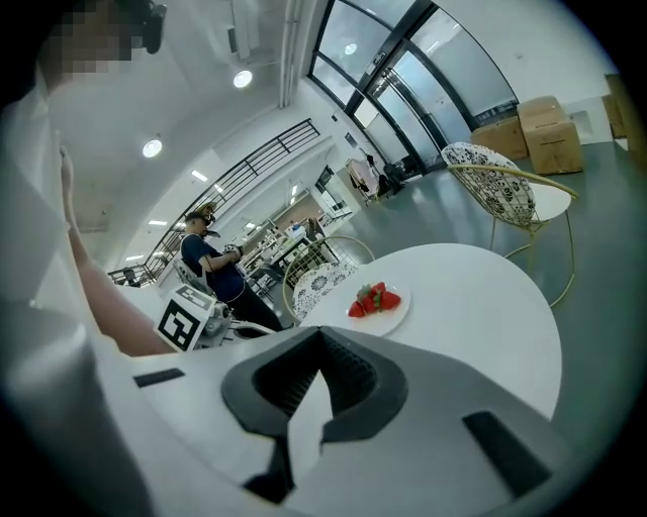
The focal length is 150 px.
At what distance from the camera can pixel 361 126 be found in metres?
3.526

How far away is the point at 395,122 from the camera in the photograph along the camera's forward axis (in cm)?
273.2

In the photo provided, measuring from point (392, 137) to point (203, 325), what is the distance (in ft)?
15.375

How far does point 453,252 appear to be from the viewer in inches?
9.75

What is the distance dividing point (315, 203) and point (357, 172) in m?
1.922

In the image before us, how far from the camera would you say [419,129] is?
96.20 inches

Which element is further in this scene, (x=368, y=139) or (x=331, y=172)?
(x=331, y=172)

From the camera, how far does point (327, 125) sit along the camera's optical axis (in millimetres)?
3979

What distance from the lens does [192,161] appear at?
11.680ft

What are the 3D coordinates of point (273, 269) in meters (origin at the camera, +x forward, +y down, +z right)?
(2.142, 0.203, -0.709)

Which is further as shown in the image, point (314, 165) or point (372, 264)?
point (314, 165)

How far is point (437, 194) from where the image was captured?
85.83 inches

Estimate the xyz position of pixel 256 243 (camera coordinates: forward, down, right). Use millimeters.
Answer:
(4692, -359, -2135)

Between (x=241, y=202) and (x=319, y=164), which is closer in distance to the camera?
(x=241, y=202)

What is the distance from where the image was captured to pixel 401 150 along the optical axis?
3.234 m

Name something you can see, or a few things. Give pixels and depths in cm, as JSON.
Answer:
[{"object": "plate", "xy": [391, 314], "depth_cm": 24.1}]

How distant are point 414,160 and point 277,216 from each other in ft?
14.174

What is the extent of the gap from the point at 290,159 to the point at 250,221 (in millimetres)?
2299
